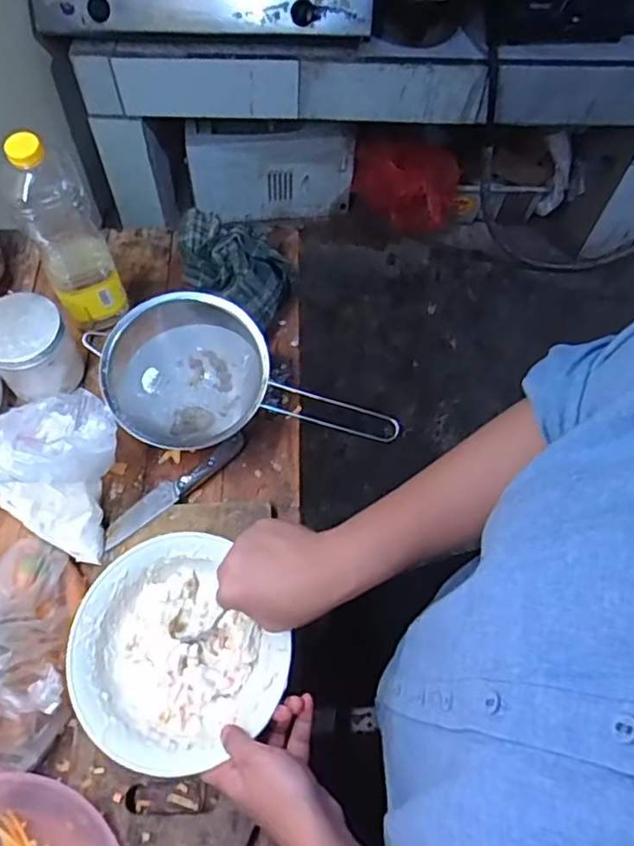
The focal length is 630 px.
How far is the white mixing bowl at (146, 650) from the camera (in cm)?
55.9
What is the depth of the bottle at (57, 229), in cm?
68.6
